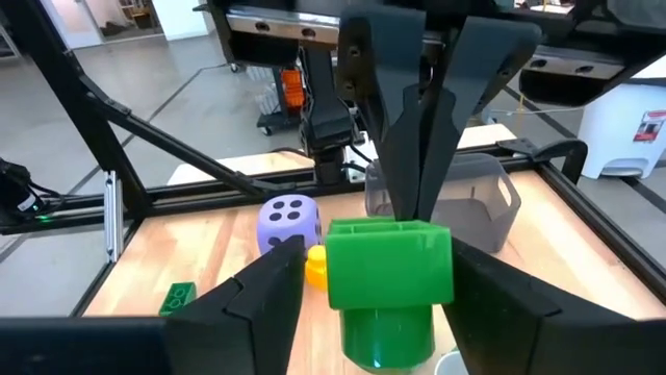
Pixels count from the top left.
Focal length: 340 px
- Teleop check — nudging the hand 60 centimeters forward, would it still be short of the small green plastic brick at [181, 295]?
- No.
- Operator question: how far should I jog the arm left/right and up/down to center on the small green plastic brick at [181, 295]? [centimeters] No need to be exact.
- 21 centimeters left, 23 centimeters down.
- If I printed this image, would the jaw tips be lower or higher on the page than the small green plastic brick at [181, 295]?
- Higher.
